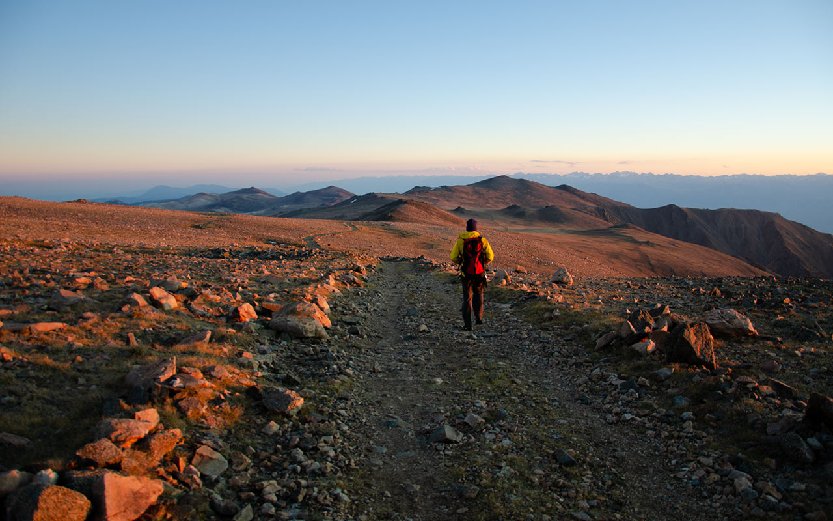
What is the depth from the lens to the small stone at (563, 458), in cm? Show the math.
Edge pixels: (555, 449), (571, 465)
Physical size across the line of sight ≈ 30.6 cm
Apparent size = √((571 - 555)² + (465 - 449)²) = 23 px
Focal length ≈ 430 px
Depth = focal length × physical size / apparent size = 430 × 30.6 / 23 = 572.1 cm
